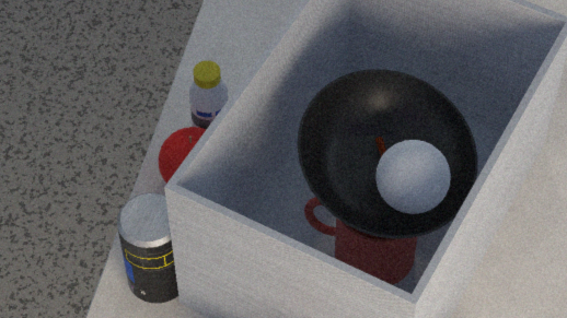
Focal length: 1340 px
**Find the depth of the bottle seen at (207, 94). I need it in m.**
1.47 m

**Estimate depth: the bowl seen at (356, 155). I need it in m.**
1.40 m

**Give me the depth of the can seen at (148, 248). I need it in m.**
1.34 m

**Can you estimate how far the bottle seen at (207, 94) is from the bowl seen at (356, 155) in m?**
0.19 m

